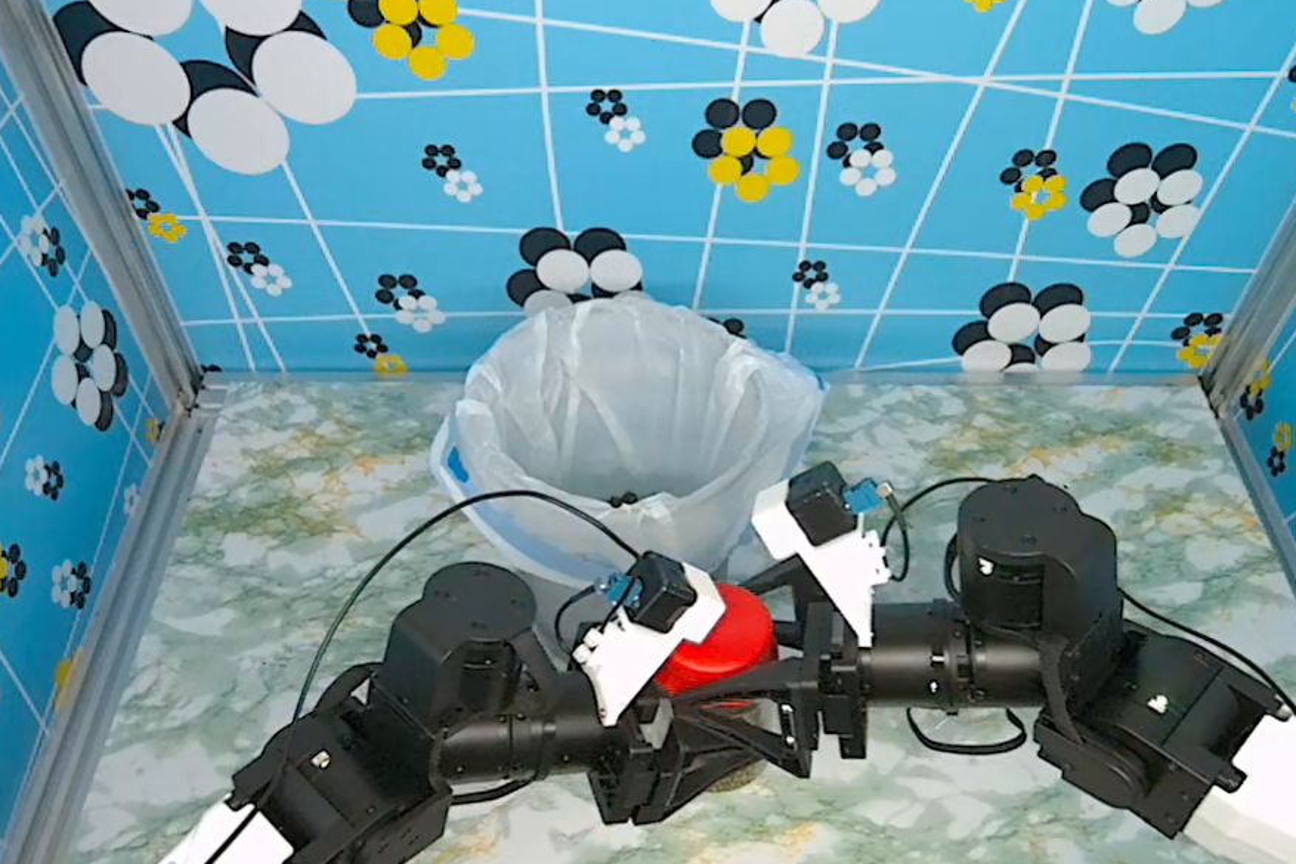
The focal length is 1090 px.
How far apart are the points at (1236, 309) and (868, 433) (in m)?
0.43
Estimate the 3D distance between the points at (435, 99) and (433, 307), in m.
0.26
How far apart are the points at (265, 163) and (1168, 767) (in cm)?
93.0
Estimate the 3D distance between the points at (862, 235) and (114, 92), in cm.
72.6
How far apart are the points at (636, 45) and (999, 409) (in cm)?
56.4
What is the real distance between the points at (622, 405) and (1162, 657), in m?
0.55
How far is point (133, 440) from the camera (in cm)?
118.2
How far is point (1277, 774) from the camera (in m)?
0.48
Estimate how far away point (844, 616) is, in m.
0.56
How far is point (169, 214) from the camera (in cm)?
109.2
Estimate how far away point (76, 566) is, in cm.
106.3
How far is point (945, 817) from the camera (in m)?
0.91
